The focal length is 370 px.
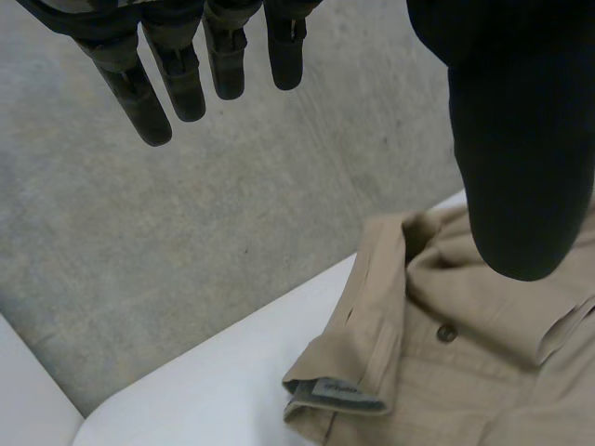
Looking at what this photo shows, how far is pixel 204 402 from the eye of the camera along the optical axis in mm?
456

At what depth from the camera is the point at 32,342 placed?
559 mm

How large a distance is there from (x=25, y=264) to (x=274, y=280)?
0.383m

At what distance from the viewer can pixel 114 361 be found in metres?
0.593

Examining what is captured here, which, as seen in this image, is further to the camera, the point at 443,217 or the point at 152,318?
the point at 152,318

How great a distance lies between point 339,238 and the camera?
0.656 m

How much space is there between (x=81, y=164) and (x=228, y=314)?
0.330 m

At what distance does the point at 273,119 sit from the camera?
60.0 centimetres

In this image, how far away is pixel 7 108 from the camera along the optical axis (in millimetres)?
512

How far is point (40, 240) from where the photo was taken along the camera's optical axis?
1.788 ft

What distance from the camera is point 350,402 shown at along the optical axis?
29.1 cm

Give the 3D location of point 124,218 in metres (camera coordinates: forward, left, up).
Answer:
(0.569, 0.273, 0.011)

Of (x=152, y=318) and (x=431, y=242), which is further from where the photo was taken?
(x=152, y=318)

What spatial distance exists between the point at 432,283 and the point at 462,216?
0.408 ft

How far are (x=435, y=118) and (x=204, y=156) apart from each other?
42.0 centimetres

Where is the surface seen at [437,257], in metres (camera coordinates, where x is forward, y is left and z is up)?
(0.350, -0.133, -0.031)

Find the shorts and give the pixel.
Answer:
(446,363)
